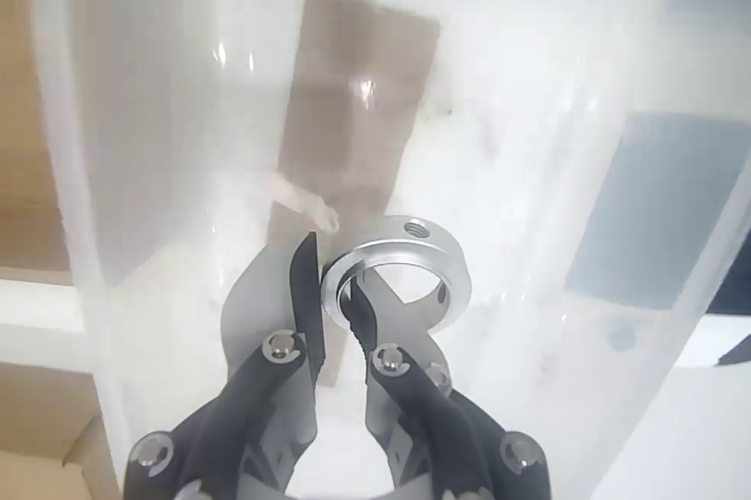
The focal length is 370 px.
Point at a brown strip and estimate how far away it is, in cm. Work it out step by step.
Position in the image: (363, 63)
Edge pixels: (323, 200), (375, 5)
Apparent size = √((375 - 323)² + (200 - 5)²) = 202 px
Actual size ≈ 9.2 cm
Distance = focal length × actual size / apparent size = 370 × 9.2 / 202 = 16.9 cm
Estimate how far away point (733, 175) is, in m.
0.183
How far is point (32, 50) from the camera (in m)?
0.161
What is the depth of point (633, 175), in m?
0.182
